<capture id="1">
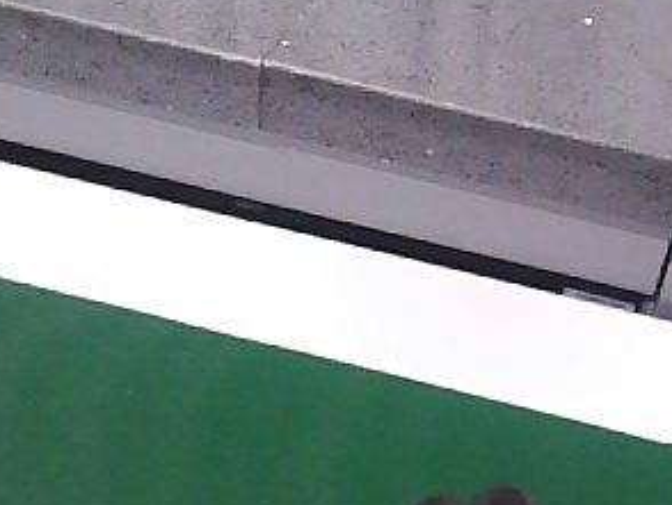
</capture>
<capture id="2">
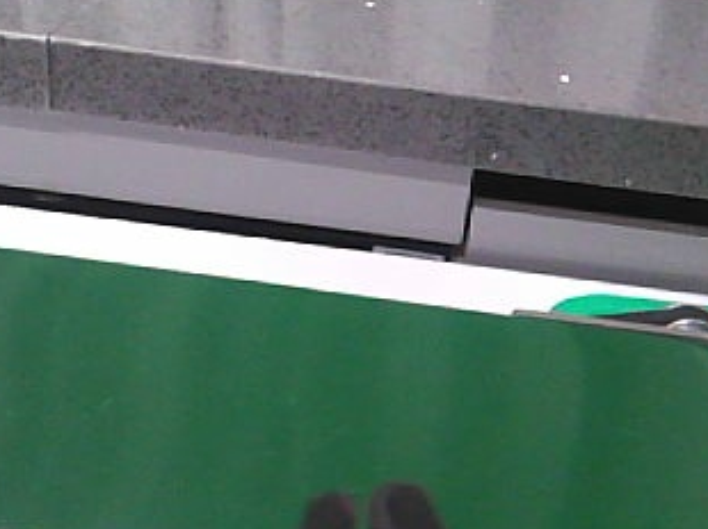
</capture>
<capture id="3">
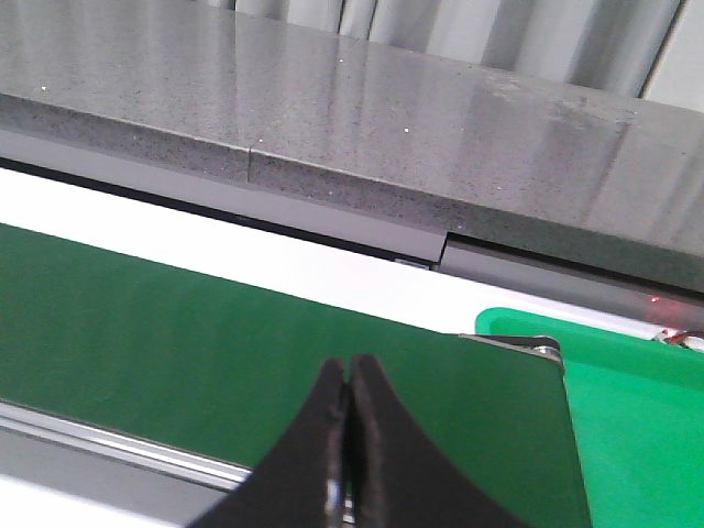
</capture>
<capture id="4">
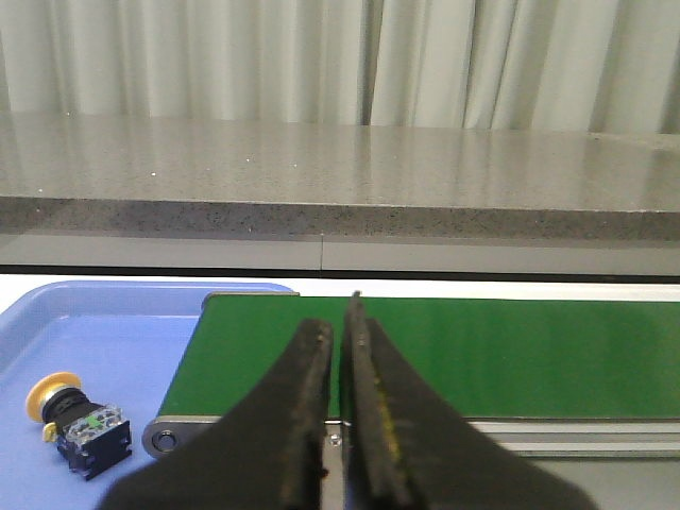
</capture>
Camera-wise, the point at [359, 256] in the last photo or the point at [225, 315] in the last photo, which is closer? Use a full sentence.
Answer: Between the point at [359, 256] in the last photo and the point at [225, 315] in the last photo, the one that comes first in depth is the point at [225, 315] in the last photo.
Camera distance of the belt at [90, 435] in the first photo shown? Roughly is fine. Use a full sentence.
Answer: In camera coordinates, the belt at [90, 435] in the first photo shown has a depth of 0.38 metres.
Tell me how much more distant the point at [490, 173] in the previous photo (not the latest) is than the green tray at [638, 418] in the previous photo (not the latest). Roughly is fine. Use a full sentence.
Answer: Subtracting the depth of the green tray at [638, 418] in the previous photo (not the latest) from that of the point at [490, 173] in the previous photo (not the latest) gives 0.16 metres.
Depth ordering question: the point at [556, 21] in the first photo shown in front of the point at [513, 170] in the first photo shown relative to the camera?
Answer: No
